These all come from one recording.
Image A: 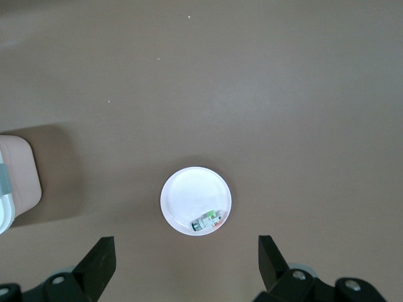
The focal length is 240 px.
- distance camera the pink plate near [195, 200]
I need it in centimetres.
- 64.4 cm
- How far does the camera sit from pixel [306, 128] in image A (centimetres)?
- 62.3 cm
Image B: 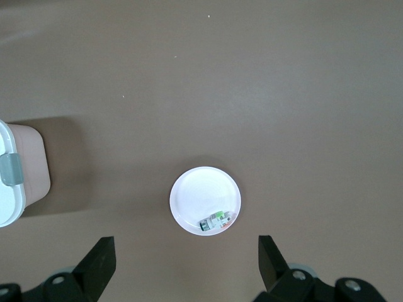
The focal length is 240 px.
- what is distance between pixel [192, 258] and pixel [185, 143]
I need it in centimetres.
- 31.6 cm
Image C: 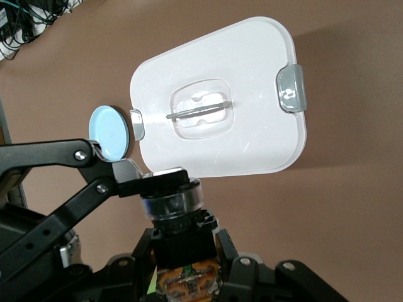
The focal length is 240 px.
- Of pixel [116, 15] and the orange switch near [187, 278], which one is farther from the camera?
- Pixel [116, 15]
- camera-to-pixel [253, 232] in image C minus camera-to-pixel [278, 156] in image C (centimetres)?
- 21.1 cm
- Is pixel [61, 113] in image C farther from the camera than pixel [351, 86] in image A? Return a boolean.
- True
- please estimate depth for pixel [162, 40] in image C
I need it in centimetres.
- 62.6 cm
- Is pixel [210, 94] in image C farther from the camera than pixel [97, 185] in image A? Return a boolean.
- False
